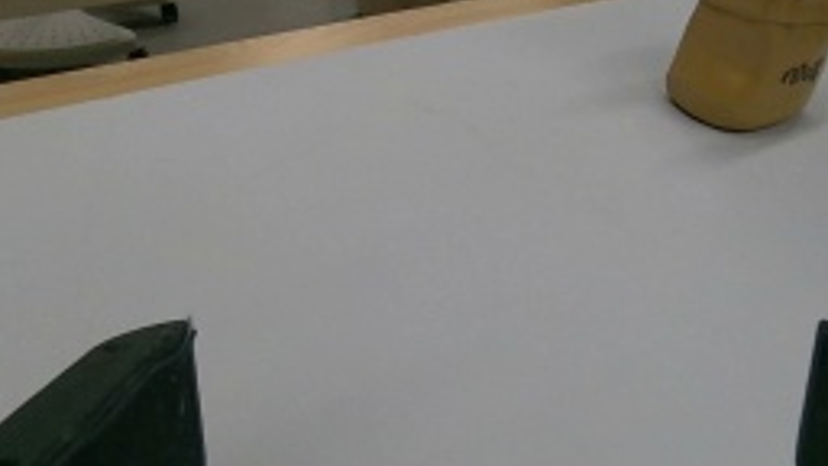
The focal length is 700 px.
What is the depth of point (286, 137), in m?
0.366
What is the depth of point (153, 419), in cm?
8.2
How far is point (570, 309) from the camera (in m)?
0.273
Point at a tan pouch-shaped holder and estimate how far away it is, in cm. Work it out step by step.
Position in the image: (748, 63)
Endpoints: (692, 10), (821, 61)
Apparent size = √((821 − 692)² + (61 − 10)²) = 139 px
Actual size ≈ 7.3 cm
Depth = focal length × actual size / apparent size = 700 × 7.3 / 139 = 36.8 cm
